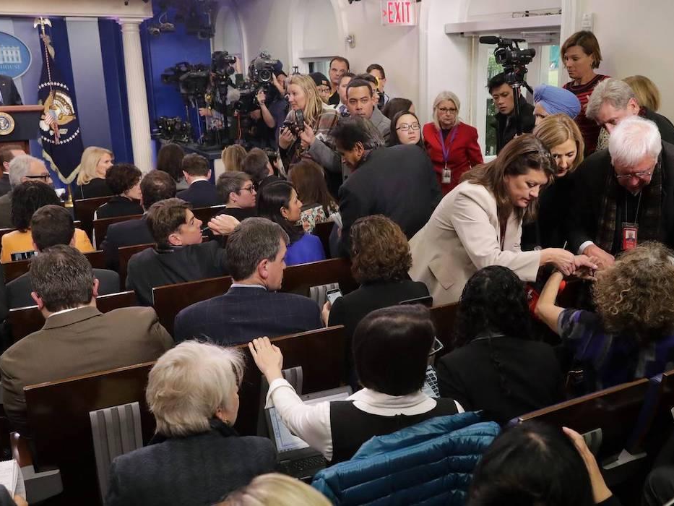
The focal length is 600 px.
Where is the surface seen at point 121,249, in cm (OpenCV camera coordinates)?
(-126, -2, 357)

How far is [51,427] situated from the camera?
190 cm

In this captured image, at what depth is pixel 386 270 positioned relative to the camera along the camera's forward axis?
240 centimetres

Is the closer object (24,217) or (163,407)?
(163,407)

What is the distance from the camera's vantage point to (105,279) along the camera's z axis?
3.06 meters

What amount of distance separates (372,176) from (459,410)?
1.91m

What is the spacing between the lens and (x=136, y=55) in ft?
31.1

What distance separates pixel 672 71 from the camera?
4145 mm

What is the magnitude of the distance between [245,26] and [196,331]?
411 inches

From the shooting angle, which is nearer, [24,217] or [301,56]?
[24,217]

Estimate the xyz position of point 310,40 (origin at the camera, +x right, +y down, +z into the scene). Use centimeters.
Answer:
(-42, -345, 985)

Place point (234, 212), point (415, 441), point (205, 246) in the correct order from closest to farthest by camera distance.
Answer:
point (415, 441), point (205, 246), point (234, 212)

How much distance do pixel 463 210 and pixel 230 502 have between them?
1832 millimetres

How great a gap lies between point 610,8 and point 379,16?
12.4 feet

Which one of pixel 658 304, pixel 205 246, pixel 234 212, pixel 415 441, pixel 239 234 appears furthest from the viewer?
pixel 234 212

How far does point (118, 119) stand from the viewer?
9.97 meters

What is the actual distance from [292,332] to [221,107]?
828cm

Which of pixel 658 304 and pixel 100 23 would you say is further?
pixel 100 23

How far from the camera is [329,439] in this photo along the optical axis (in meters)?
1.53

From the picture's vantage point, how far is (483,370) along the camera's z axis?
1824 millimetres

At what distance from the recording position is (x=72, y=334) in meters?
2.15

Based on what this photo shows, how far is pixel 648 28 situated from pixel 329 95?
3.27 metres

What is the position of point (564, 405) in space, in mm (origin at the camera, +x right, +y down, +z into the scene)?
(610, 407, 1608)
